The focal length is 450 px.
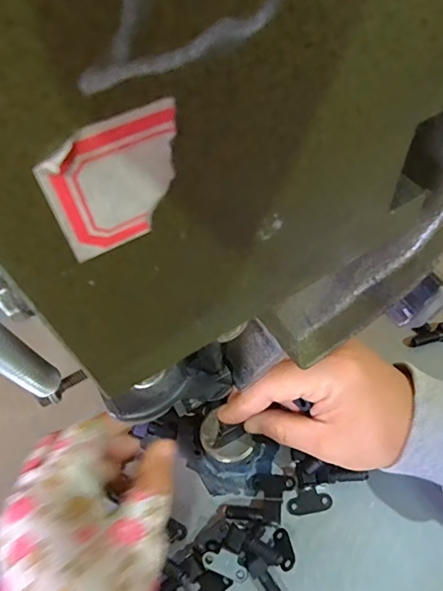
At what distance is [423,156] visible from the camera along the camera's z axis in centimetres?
13.4

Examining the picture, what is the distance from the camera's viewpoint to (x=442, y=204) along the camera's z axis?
13.1 centimetres

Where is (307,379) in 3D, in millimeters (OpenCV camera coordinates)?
(48, 47, 245)

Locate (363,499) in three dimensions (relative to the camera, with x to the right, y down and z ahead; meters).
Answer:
(0.095, 0.137, 0.294)

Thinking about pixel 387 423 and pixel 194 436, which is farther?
pixel 194 436

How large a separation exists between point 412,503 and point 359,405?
107 millimetres

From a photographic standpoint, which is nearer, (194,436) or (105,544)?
(105,544)

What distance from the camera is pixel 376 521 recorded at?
0.943 ft

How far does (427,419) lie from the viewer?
0.24m

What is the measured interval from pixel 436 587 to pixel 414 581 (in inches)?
0.51

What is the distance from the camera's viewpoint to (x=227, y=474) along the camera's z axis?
1.016 ft

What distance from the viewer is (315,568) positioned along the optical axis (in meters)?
0.28

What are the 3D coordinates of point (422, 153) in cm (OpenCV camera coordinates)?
(6.1, -4.3, 13.4)

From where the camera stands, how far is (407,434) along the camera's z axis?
23.8 centimetres

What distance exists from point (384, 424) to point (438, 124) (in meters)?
0.16

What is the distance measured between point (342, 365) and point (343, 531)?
0.13m

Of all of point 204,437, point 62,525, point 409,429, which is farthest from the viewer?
point 204,437

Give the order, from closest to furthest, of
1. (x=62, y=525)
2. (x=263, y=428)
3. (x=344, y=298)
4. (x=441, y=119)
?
(x=441, y=119) → (x=344, y=298) → (x=62, y=525) → (x=263, y=428)

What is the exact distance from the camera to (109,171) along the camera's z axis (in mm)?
58

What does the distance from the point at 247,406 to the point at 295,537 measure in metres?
0.10

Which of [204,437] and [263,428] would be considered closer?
[263,428]

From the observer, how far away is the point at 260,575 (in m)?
0.27

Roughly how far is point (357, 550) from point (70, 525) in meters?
0.19
